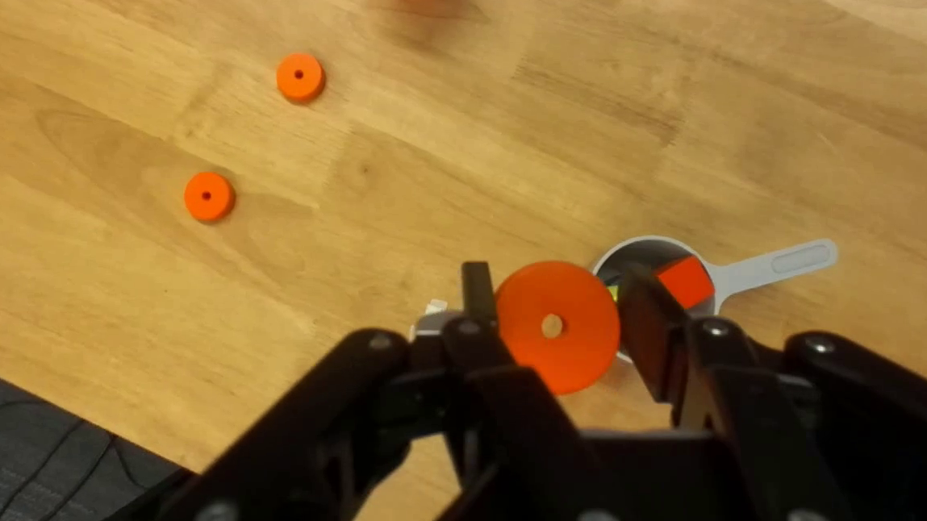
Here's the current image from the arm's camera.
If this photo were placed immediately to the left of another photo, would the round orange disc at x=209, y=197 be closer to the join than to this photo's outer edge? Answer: no
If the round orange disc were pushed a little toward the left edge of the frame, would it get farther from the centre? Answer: yes
